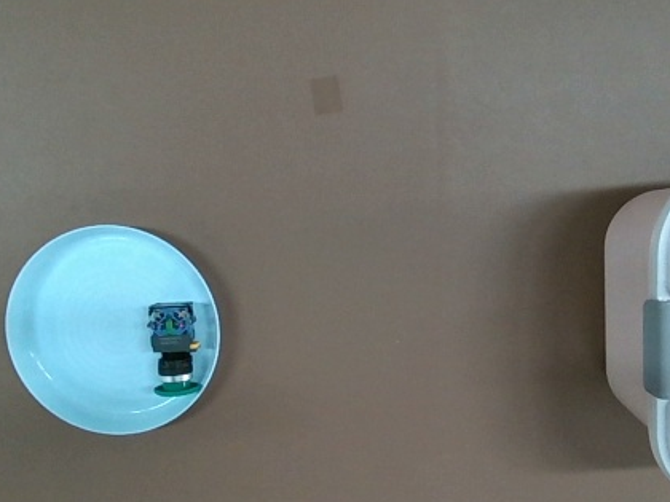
The camera sees the light blue plate at (77, 348) at a depth of 0.539 m.
The camera depth at pixel (493, 115) is 0.532 m.
In the real scene, pixel (646, 365) and pixel (578, 383) are separated by 0.157 m, point to point.
